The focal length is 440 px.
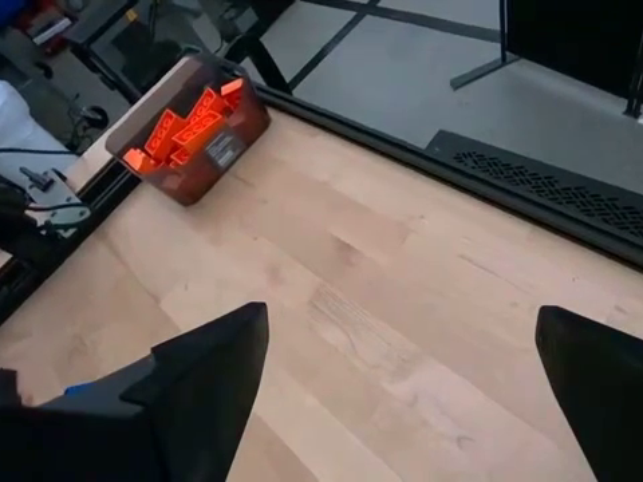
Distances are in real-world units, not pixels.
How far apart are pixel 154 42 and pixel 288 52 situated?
65.0 cm

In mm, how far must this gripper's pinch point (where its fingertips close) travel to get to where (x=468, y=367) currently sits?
284

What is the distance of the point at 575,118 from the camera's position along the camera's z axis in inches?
54.41

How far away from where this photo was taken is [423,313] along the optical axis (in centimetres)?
39.7

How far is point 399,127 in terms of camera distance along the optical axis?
1693 millimetres

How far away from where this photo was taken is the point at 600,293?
13.32 inches

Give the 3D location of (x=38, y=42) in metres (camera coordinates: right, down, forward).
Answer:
(-2.053, -1.453, 3.367)

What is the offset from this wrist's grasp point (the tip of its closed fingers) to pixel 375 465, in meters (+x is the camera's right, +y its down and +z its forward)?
(0.023, 0.166, 0.243)

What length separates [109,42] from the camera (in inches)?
81.34

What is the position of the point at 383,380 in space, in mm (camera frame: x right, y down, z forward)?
(56, 125, 382)

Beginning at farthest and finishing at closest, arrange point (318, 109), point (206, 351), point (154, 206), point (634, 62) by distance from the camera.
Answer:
point (634, 62) > point (154, 206) > point (318, 109) > point (206, 351)

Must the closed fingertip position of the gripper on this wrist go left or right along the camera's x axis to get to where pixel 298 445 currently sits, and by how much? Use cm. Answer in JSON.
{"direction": "left", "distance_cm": 4.2}

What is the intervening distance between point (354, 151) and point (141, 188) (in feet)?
1.130

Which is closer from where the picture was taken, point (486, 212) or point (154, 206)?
point (486, 212)

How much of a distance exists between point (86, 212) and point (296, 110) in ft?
1.123

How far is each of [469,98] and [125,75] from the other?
5.336ft

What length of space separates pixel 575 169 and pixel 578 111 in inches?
9.76

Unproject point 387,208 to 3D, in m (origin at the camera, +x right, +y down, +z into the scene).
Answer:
(0.074, -0.036, 0.473)

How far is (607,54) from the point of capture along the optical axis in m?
1.257

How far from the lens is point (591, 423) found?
8.0cm

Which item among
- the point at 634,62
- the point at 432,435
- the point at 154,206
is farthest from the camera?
the point at 634,62

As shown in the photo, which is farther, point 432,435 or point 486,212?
point 486,212

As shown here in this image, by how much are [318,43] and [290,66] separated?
18.8 centimetres

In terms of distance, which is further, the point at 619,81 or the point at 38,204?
the point at 619,81

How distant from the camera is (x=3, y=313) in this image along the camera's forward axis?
644mm

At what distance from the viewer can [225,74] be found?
0.629 metres

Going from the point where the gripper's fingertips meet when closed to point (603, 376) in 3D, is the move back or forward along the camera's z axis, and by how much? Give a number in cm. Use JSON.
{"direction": "back", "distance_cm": 3.2}
